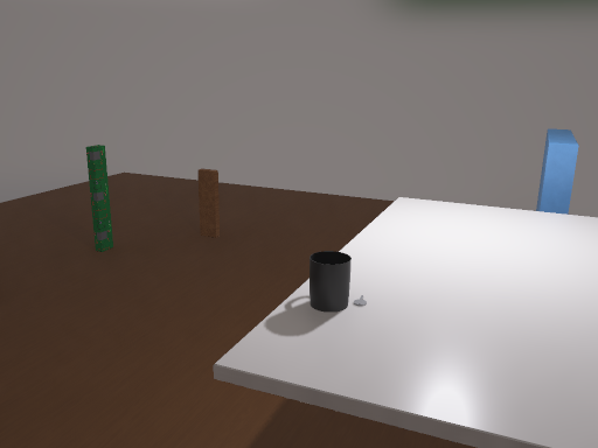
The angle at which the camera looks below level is 16°.
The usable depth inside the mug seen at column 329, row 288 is 10.2cm.
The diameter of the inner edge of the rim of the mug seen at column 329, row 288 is 8.2cm.
